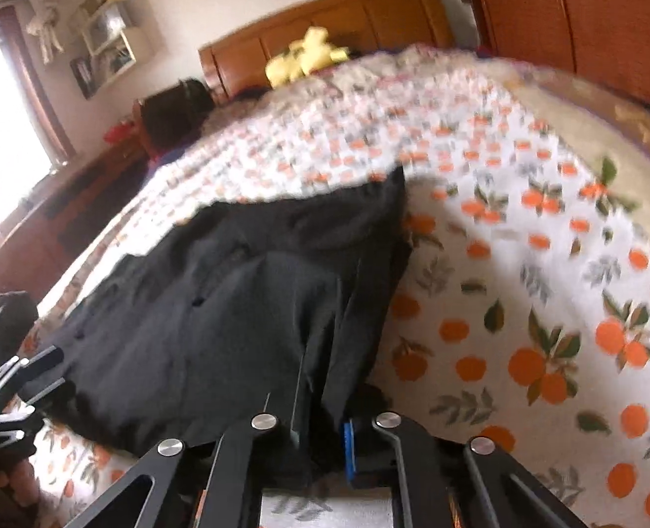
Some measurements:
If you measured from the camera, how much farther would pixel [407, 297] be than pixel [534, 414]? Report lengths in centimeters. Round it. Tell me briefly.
Close to 10 centimeters.
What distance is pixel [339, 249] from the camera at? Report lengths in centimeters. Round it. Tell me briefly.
Maybe 22 centimeters.
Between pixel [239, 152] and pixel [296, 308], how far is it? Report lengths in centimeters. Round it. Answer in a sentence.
I get 69 centimeters.
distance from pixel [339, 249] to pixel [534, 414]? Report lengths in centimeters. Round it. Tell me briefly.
Estimated: 17 centimeters.
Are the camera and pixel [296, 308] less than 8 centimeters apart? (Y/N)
N
